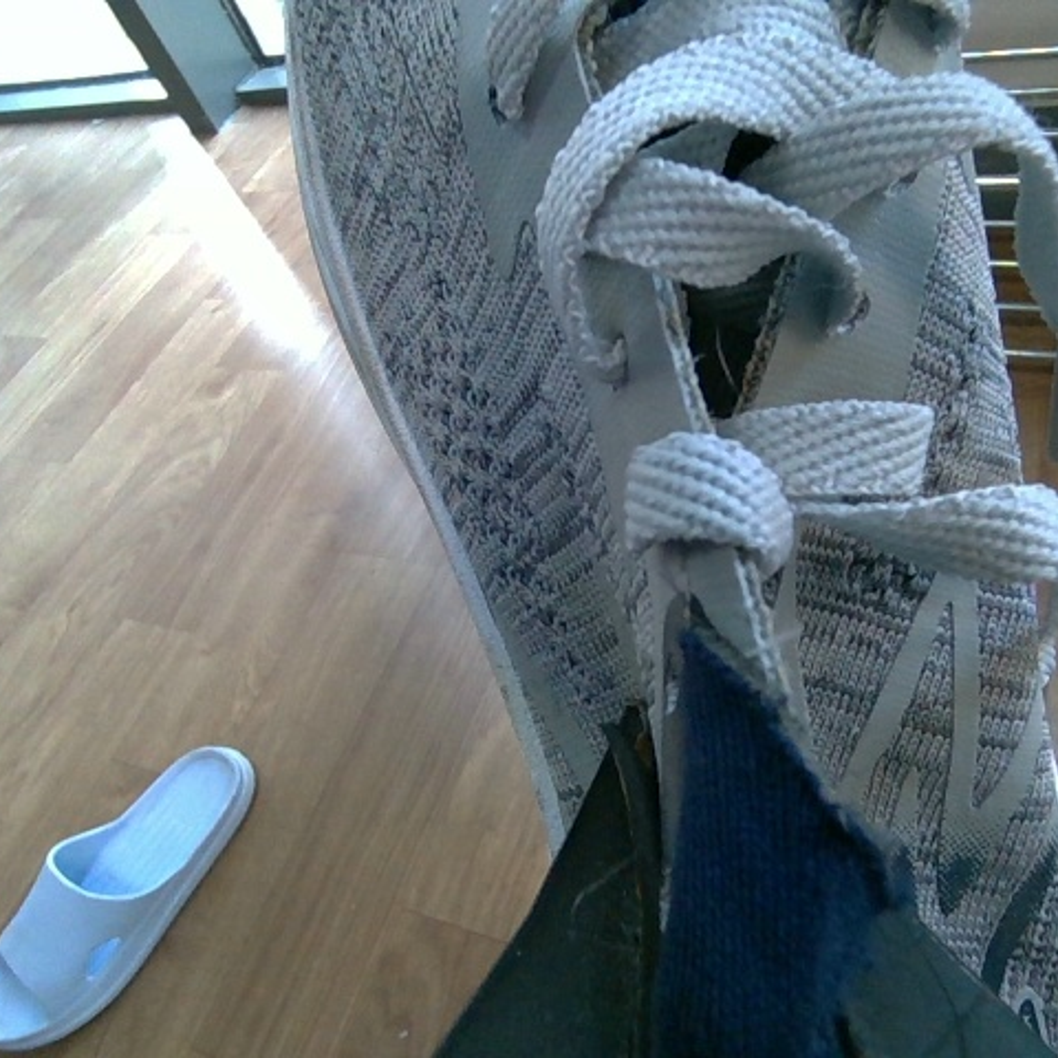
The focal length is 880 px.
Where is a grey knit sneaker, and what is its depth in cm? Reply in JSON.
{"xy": [472, 397], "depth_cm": 11.2}
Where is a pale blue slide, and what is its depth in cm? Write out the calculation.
Position in the image: (106, 895)
Endpoints: (49, 855), (163, 934)
Span in pixels = sqrt((163 - 49)^2 + (934 - 855)^2) = 139 px
Actual span ≈ 10.5 cm
Distance = focal length * actual span / span in pixels = 880 * 10.5 / 139 = 66.5 cm
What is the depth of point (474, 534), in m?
0.11
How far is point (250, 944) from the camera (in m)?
0.61
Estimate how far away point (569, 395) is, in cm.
9.9
